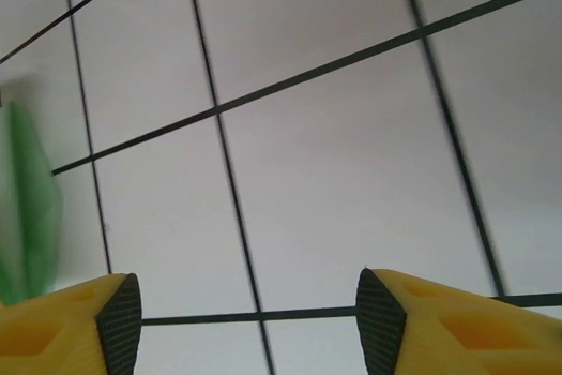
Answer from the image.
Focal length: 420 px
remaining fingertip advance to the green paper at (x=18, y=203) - 17.3 cm
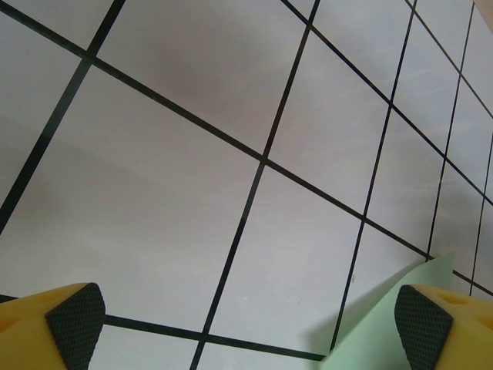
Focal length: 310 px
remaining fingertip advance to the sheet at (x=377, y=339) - 8.7 cm
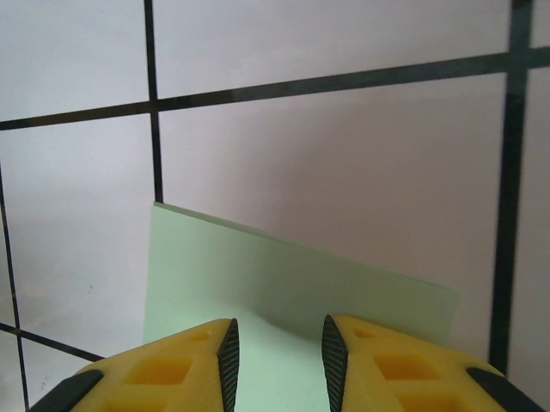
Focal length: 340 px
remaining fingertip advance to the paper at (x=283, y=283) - 1.1 cm
